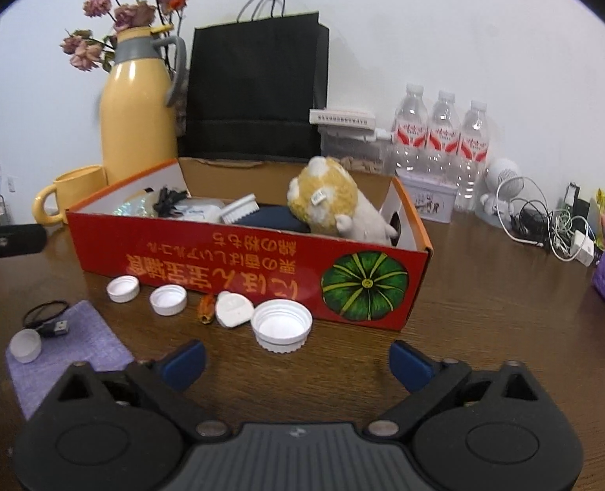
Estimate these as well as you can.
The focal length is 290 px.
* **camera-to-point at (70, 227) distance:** 22.6 centimeters
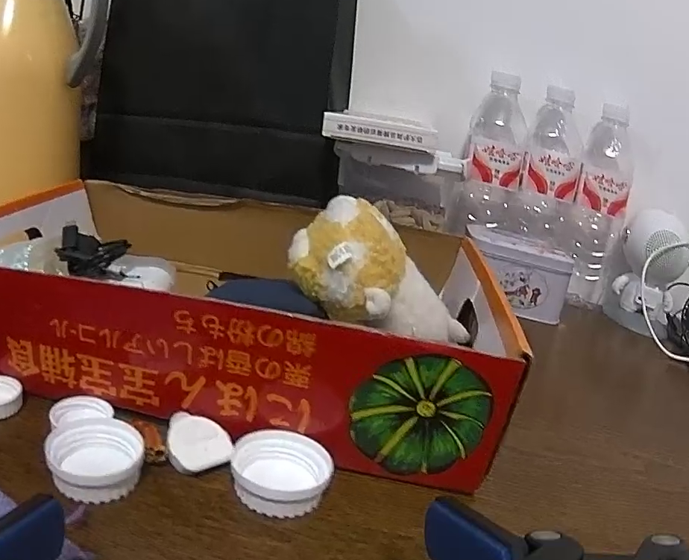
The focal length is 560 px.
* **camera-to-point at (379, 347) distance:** 21.7 centimeters
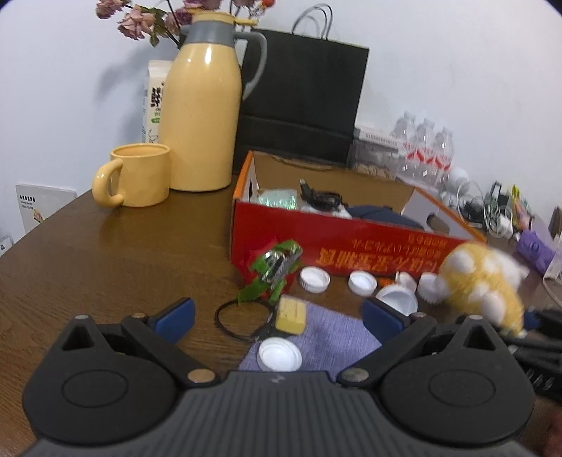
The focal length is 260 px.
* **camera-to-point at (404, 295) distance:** 21.1 centimeters
